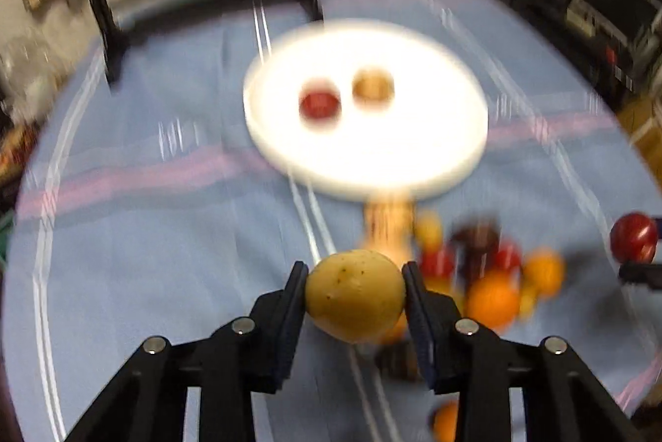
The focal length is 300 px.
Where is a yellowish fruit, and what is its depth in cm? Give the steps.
Location: (374, 86)
Edges: (352, 88), (394, 88)
Apparent span = 394 - 352 = 42 px
Real span ~ 4.3 cm
Depth = focal length * real span / apparent span = 300 * 4.3 / 42 = 30.7 cm
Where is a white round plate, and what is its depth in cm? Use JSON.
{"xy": [274, 134], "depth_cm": 28.0}
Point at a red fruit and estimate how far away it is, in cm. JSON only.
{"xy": [320, 105], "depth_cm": 27.6}
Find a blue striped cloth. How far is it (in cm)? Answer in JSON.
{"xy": [155, 224], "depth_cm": 23.1}
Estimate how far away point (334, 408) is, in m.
0.17
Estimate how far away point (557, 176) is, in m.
0.30
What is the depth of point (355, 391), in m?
0.18
